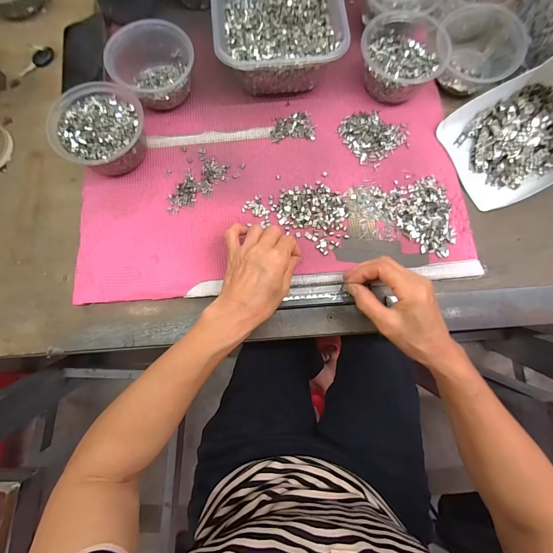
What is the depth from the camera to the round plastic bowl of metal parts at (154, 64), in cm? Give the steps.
Edges: (151, 18), (151, 109)
Actual size across the view ~ 12.6 cm
Size in pixels = 109 - 18 = 91 px
Focal length ~ 300 px
Distance = focal length * actual size / size in pixels = 300 * 12.6 / 91 = 41.5 cm
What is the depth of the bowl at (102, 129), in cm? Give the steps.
Edges: (46, 129), (144, 129)
Actual size across the view ~ 13.1 cm
Size in pixels = 144 - 46 = 98 px
Distance = focal length * actual size / size in pixels = 300 * 13.1 / 98 = 40.1 cm
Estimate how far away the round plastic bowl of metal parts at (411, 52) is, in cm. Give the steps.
Edges: (401, 11), (401, 103)
Actual size across the view ~ 13.0 cm
Size in pixels = 103 - 11 = 92 px
Distance = focal length * actual size / size in pixels = 300 * 13.0 / 92 = 42.4 cm
